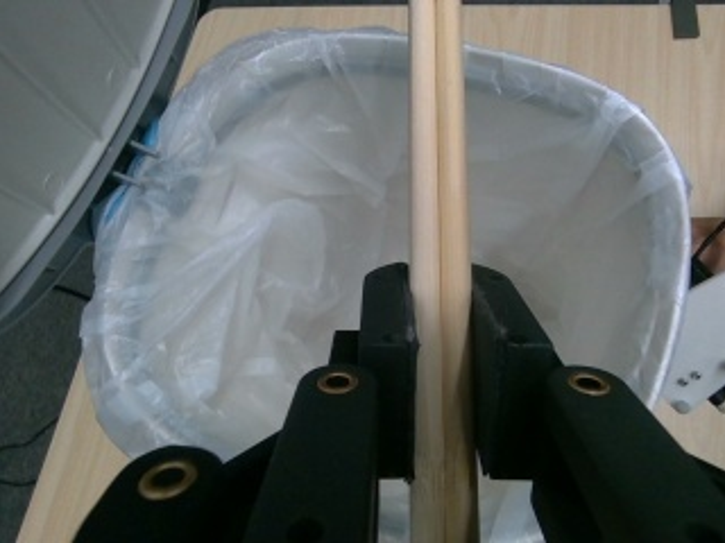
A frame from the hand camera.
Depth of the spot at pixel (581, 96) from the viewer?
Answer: 18.2 centimetres
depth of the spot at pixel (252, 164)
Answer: 24.2 centimetres
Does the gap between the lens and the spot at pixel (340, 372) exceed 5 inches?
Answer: no
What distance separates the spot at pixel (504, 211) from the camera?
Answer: 30.0 centimetres
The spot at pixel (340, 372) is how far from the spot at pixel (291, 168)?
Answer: 20.8 centimetres
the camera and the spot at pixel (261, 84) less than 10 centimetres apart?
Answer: no
